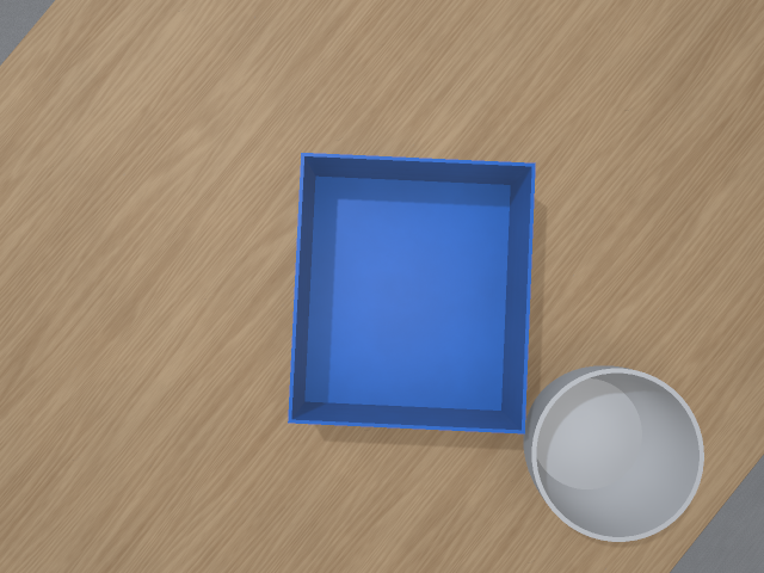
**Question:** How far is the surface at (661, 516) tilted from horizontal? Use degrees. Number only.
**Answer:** 87

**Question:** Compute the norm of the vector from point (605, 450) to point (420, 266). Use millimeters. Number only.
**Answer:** 196

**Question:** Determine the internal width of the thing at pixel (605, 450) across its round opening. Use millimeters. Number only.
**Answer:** 106

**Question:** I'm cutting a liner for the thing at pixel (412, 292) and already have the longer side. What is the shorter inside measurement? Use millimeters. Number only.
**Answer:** 148

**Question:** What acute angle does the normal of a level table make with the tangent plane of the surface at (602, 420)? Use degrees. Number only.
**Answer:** 90

